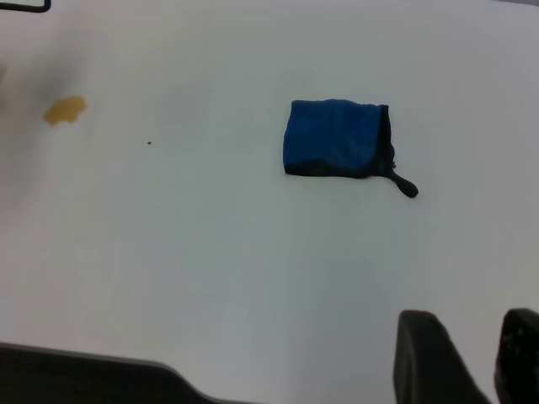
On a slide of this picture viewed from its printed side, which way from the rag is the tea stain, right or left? left
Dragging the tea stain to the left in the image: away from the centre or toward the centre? away from the centre
